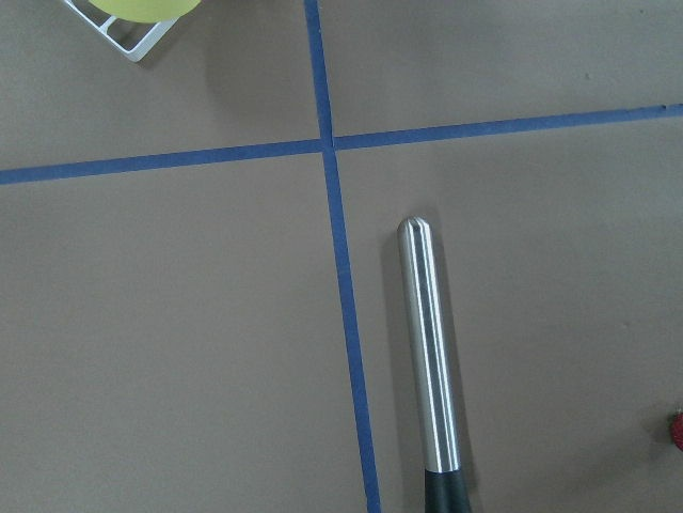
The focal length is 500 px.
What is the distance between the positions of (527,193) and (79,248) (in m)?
0.32

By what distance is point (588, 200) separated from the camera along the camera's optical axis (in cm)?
37.6

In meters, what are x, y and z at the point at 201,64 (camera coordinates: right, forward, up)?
(-0.101, 0.355, 0.139)

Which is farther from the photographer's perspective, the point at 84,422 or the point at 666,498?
the point at 666,498

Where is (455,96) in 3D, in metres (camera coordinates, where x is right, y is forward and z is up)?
(0.085, 0.371, 0.122)

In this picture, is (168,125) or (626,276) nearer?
(168,125)

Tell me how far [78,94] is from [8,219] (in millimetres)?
99

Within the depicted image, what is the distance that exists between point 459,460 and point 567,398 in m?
0.10

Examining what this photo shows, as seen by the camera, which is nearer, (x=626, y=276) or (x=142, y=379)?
(x=142, y=379)

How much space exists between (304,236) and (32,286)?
188 millimetres

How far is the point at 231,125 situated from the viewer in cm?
35.5

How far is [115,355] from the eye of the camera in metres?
0.34

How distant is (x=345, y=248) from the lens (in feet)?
1.17

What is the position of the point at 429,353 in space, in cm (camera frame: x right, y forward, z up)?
(6.1, 34.5, -6.5)

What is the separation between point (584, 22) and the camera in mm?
384

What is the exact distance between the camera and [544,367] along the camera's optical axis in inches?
14.43

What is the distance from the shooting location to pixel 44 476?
13.04 inches

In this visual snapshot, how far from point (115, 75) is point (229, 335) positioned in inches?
7.87

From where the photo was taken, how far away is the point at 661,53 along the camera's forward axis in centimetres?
38.8

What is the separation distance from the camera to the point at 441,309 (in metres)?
0.35

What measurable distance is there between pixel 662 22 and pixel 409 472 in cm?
39.8
